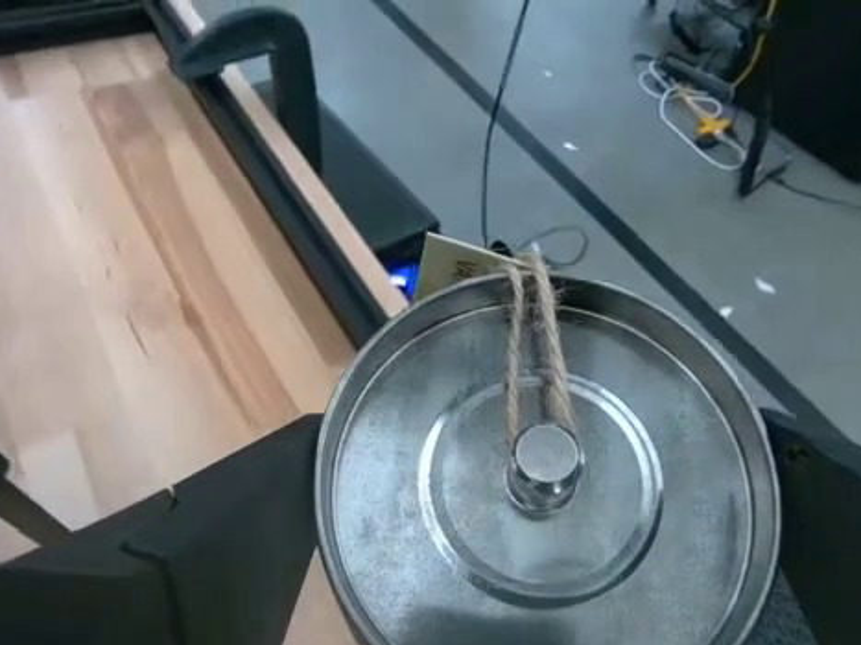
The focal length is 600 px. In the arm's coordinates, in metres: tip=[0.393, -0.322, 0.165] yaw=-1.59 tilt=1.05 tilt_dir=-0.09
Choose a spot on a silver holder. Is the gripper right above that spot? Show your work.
Silver holder: pixel (546, 502)
Spot straight below the gripper: (540, 438)
Offset right in the image: about -0.001 m
Offset up in the image: about -0.013 m
Image right, in the arm's axes = (cos(yaw), sin(yaw)) = (cos(-1.59), sin(-1.59)) = (-0.019, -1.000)
Image up, in the arm's axes = (-sin(yaw), cos(yaw)) = (1.000, -0.019)
Move = offset right * image right + offset up * image up = -0.001 * (-0.019, -1.000) + (-0.013) * (1.000, -0.019) = (-0.013, 0.001) m
New position = tip + move = (0.393, -0.322) + (-0.013, 0.001) = (0.380, -0.321) m
Distance to move = sqrt((-0.013)^2 + 0.001^2) = 0.013 m
Lined up (within 0.02 m)? 0.013 < 0.02, so yes
